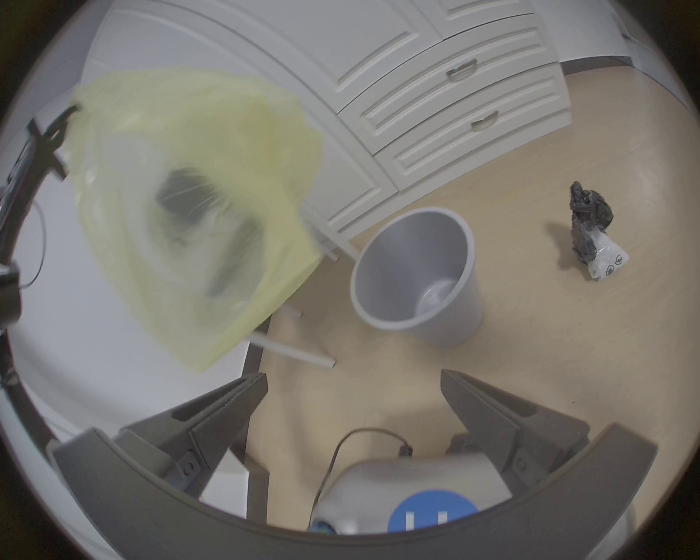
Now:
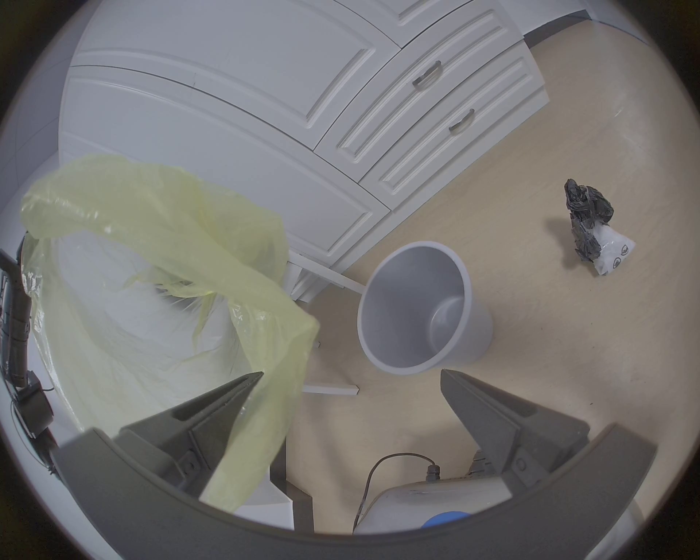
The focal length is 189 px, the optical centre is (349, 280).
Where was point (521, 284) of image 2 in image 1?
[517, 277]
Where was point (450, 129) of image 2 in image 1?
[472, 124]
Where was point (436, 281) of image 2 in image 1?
[436, 257]
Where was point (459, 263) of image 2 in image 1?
[467, 225]
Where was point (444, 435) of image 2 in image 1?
[419, 417]
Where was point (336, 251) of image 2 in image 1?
[337, 221]
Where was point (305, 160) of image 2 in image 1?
[326, 122]
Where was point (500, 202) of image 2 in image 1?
[507, 201]
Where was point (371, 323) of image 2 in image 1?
[365, 282]
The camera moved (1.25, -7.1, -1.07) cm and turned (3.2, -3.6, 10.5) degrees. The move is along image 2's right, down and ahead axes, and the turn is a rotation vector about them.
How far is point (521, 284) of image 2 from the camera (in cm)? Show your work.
In image 1: (517, 277)
Lens distortion: too large to triangulate
Depth by eye: about 33.6 cm
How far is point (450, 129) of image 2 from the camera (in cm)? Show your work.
In image 1: (472, 124)
Lens distortion: too large to triangulate
Depth by eye: about 45.5 cm
